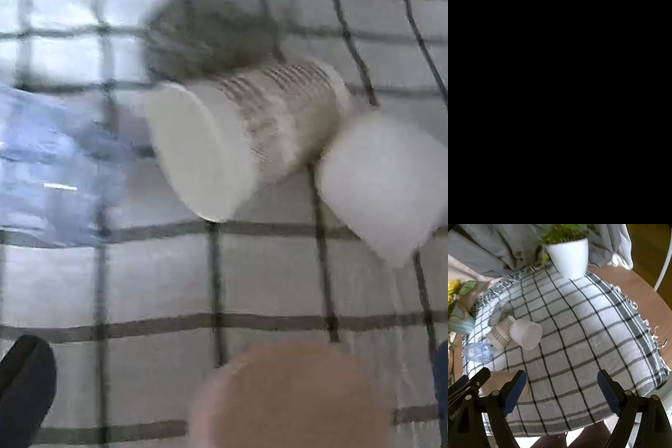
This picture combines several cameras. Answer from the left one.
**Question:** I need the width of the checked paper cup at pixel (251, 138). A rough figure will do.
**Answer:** 6 cm

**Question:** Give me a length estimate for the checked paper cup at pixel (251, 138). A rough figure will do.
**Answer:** 10 cm

